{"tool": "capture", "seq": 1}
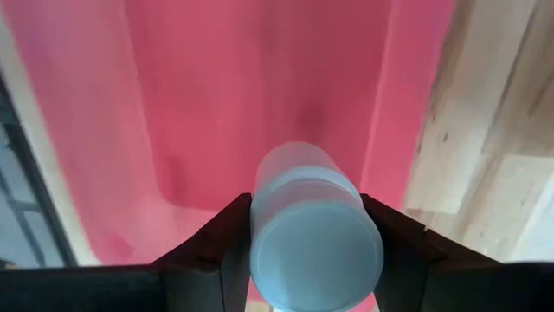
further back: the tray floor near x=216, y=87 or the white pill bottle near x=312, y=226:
tray floor
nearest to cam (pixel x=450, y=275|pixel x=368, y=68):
pixel x=450, y=275
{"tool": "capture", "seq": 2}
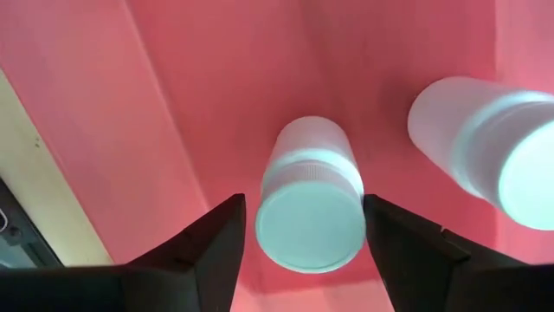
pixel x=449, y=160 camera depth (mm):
102
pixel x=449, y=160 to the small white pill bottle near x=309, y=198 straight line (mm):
57
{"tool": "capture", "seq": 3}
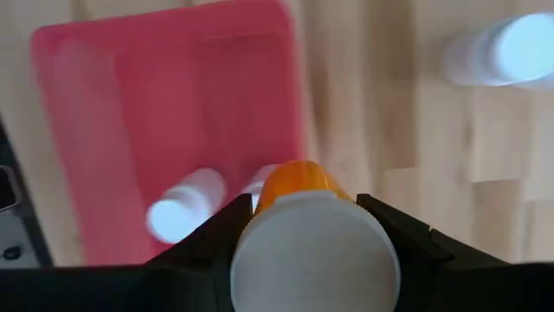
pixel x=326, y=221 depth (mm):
68
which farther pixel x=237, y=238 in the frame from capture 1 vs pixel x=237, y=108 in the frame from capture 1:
pixel x=237, y=108 in the frame from capture 1
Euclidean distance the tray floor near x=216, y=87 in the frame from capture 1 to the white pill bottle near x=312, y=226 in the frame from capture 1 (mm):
144
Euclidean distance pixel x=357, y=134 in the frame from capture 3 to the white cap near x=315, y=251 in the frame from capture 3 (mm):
191
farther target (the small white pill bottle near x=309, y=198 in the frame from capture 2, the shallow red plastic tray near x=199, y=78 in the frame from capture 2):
shallow red plastic tray
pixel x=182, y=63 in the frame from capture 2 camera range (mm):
145
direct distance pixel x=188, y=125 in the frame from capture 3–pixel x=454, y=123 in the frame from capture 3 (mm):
234
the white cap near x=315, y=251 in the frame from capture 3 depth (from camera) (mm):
69
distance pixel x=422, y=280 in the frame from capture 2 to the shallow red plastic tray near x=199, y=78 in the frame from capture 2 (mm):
131
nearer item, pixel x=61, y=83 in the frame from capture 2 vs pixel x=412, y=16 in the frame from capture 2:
pixel x=61, y=83 in the frame from capture 2
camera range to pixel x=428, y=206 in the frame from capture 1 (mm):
197
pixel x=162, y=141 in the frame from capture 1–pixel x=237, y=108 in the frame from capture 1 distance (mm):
69
